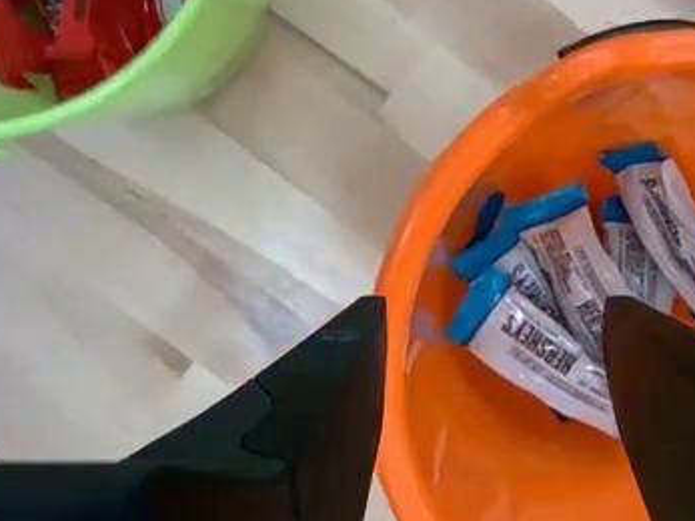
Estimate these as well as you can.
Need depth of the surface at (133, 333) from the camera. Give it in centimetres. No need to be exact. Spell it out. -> thirty centimetres
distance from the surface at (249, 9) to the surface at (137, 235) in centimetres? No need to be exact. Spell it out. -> eleven centimetres
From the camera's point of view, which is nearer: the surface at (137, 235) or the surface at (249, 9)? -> the surface at (249, 9)
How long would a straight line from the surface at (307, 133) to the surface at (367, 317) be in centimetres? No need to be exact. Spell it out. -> twenty centimetres
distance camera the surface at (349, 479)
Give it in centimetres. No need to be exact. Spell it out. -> eight centimetres
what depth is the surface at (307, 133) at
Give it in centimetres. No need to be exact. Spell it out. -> twenty-nine centimetres
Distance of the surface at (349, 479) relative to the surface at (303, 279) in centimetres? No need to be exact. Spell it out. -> twenty-two centimetres
